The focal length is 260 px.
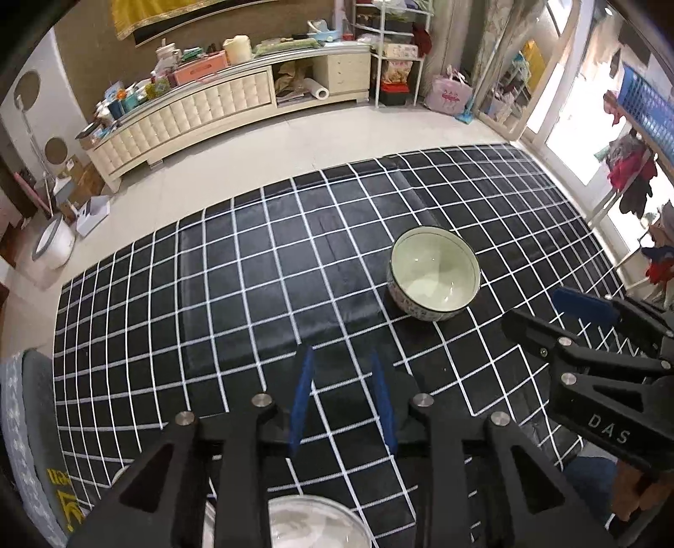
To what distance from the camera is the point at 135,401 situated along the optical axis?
0.23m

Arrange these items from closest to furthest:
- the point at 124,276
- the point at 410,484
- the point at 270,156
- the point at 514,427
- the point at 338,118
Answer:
the point at 514,427 → the point at 410,484 → the point at 124,276 → the point at 270,156 → the point at 338,118

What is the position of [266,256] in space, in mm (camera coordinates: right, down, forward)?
(-97, -34, 327)

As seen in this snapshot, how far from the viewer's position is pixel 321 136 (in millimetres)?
1180

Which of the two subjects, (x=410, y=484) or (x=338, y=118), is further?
(x=338, y=118)

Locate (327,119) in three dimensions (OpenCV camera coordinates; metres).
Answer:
(-0.077, -0.926, 1.263)

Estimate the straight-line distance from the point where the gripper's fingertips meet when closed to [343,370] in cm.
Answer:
14.4

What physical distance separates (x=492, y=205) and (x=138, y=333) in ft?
1.93

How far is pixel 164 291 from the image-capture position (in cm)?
30.3

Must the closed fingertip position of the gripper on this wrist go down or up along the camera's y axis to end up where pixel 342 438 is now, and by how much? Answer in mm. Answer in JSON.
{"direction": "down", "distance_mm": 123}

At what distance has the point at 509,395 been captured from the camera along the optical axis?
24.1 centimetres

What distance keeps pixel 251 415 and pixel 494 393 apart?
0.28 meters

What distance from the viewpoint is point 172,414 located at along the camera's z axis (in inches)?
9.04

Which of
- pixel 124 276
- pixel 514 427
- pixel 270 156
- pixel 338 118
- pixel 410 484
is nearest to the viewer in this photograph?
pixel 514 427

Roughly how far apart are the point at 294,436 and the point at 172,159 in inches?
64.97

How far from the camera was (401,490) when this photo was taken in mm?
199

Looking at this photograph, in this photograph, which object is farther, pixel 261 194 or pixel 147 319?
pixel 261 194

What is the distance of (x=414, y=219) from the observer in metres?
0.36

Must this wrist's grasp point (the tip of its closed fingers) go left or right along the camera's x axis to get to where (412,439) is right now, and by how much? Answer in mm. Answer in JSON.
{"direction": "right", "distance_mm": 21}

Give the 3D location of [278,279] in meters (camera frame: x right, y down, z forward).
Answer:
(-0.077, -0.004, 0.312)

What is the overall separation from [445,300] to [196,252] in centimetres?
34.5

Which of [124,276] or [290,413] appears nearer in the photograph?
[290,413]

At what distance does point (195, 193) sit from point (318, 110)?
2.914ft

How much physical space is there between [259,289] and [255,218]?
0.385 feet

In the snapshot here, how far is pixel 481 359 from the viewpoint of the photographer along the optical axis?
10.36 inches

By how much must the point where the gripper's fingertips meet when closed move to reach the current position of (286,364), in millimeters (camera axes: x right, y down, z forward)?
(-58, 53, 134)

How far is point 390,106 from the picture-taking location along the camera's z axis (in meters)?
1.36
